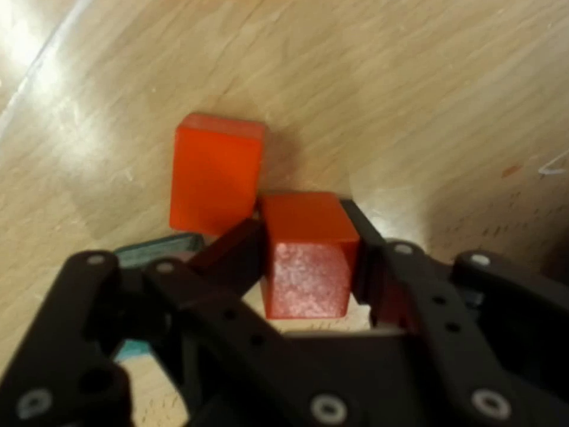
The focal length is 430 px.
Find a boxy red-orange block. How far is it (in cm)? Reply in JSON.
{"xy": [310, 227], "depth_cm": 14.3}
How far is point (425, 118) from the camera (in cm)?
14.9
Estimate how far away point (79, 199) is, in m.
0.179
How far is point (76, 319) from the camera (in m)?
0.095
